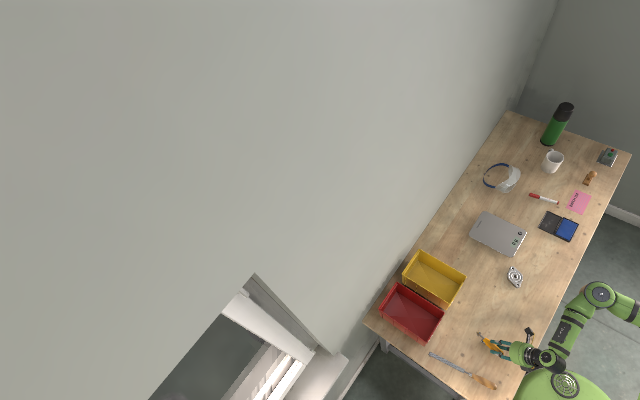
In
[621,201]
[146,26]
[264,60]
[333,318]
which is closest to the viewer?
[146,26]

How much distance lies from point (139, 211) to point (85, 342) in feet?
0.572

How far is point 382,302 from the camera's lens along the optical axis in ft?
5.192

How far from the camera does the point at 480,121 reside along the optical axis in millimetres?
1704

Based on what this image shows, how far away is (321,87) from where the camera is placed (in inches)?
22.17

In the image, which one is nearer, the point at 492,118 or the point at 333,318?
the point at 333,318

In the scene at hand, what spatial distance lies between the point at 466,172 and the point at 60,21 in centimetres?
198.0

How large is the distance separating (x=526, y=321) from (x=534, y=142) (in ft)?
3.256

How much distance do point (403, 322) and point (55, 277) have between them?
1508 mm

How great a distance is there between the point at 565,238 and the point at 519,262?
245 millimetres

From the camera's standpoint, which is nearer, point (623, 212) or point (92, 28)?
point (92, 28)

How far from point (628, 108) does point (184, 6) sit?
2.506 metres

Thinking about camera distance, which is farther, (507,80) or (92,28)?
(507,80)

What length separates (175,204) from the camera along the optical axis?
0.438 m

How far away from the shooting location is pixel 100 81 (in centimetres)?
30.6

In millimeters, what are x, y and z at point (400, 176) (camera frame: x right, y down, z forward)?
(245, -71, 1109)

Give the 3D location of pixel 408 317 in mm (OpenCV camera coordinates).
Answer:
(400, 531, 1648)

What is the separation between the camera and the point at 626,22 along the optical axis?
1.728 metres

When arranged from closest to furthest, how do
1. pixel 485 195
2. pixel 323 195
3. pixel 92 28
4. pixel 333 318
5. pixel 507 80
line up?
1. pixel 92 28
2. pixel 323 195
3. pixel 333 318
4. pixel 507 80
5. pixel 485 195

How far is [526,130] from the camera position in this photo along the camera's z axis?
2.055 metres

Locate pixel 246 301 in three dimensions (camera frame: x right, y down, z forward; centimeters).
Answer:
(-16.8, 23.3, 83.6)

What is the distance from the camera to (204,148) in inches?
17.03

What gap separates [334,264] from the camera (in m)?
1.007
